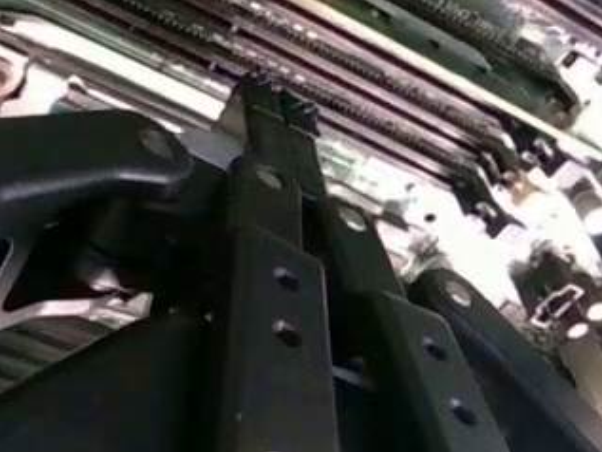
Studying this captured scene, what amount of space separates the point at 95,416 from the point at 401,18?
0.106 m

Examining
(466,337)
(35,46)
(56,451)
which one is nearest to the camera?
(56,451)

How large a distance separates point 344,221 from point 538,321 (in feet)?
0.368

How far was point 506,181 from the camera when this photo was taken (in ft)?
0.593

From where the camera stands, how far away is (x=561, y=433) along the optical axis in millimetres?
101

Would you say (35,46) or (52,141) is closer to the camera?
(52,141)

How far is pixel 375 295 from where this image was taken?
0.330 ft

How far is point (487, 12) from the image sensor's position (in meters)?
0.169

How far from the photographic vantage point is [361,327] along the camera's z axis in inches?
3.90

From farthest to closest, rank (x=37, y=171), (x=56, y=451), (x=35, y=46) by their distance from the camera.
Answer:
(x=35, y=46) → (x=37, y=171) → (x=56, y=451)

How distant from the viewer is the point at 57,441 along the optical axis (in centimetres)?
6.5

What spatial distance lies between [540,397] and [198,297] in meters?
0.047

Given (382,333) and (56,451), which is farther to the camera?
(382,333)

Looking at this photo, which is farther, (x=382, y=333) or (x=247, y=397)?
(x=382, y=333)

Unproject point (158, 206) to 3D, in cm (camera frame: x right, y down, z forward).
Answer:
(-2.0, -0.3, 10.5)

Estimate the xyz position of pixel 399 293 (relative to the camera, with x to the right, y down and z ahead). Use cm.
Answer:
(1.4, 1.0, 11.2)

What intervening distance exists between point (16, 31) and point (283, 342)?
0.111 metres

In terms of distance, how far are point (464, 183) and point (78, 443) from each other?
0.462 ft

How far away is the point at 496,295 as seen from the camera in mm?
223

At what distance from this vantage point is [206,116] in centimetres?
17.5

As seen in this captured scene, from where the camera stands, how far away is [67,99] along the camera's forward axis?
167 millimetres

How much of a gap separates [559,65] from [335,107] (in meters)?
0.052

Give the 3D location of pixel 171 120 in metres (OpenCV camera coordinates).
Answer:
(-0.030, -0.024, 0.171)
